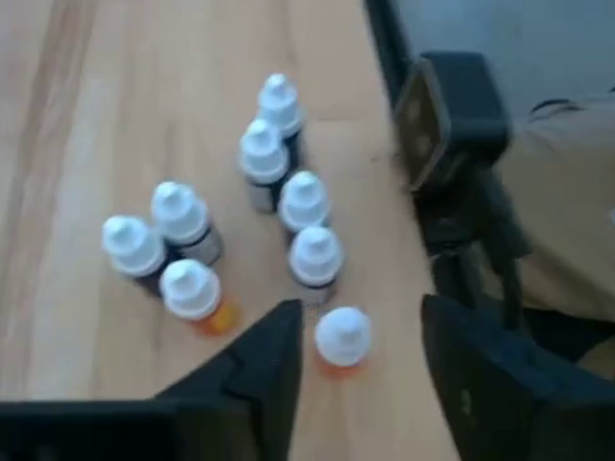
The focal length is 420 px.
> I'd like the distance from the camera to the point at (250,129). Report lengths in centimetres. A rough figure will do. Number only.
15
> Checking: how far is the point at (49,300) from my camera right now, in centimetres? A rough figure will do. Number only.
17
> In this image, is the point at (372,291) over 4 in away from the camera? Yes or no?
yes
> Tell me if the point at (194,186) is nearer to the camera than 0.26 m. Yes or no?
yes
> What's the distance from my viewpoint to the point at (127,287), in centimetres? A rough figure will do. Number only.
17
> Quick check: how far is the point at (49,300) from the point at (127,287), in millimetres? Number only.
31
